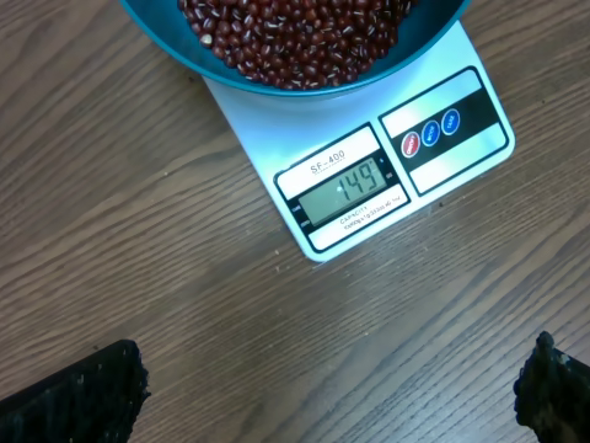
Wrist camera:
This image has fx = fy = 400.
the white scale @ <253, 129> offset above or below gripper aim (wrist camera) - 1.8cm up
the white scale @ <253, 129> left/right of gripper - left
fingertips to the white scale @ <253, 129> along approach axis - 16.5cm
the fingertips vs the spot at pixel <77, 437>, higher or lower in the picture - higher
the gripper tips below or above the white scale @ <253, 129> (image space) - below
